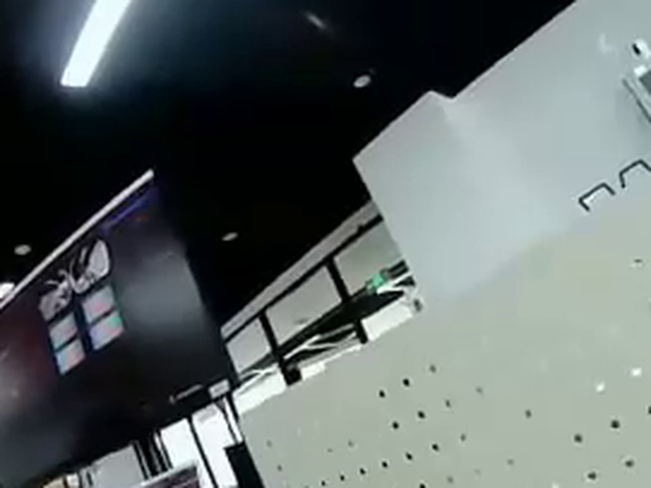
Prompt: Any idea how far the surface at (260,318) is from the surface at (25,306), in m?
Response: Around 4.132 m.

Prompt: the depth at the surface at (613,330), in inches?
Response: About 9.9 in from the camera.

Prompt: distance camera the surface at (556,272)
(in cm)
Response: The surface at (556,272) sits about 27.5 cm away.

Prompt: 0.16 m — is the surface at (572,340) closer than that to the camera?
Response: no

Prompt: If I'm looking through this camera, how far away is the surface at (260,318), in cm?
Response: Close to 486.4 cm.

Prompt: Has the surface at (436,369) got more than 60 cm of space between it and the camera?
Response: no

